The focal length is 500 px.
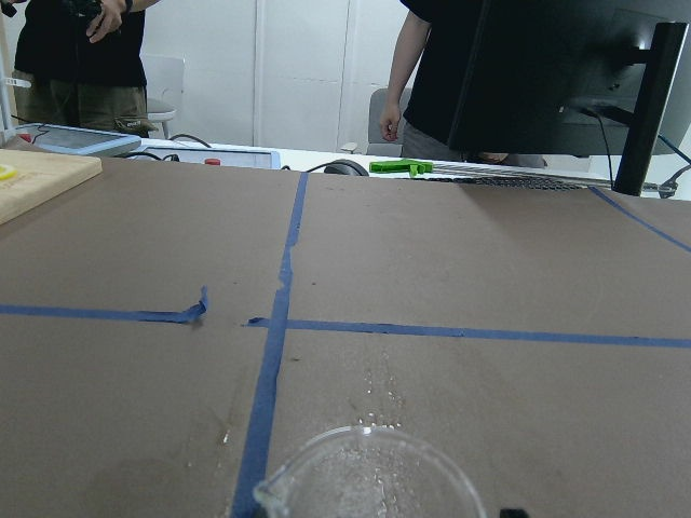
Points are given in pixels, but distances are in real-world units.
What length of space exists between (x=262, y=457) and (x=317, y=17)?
2430 mm

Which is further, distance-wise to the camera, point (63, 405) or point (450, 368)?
point (450, 368)

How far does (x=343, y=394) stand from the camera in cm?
24.8

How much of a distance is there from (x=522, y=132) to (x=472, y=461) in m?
0.64

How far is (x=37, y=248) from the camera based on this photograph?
37.2cm

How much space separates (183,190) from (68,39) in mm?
1299

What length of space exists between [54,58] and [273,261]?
1.52 meters

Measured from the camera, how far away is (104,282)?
1.095 feet

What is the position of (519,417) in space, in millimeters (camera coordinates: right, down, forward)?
(85, 78, 244)

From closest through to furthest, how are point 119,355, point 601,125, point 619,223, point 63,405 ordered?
point 63,405 < point 119,355 < point 619,223 < point 601,125

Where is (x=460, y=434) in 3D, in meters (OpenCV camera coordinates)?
(0.052, 0.081, 0.229)

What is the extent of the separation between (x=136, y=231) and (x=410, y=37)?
117.1 centimetres

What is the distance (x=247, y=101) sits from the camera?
244.7 centimetres

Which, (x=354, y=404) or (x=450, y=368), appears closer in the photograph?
(x=354, y=404)

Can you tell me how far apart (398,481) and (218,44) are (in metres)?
2.48

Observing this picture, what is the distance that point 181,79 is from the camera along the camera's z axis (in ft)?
7.18

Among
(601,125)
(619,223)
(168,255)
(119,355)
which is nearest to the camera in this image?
(119,355)

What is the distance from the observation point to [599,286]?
402 mm

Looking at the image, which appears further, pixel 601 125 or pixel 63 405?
pixel 601 125

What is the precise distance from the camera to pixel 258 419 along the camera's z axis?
0.23 meters

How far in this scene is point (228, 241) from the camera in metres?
0.42

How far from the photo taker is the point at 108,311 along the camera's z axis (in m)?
0.30

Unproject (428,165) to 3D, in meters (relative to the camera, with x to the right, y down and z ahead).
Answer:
(0.196, -0.222, 1.206)
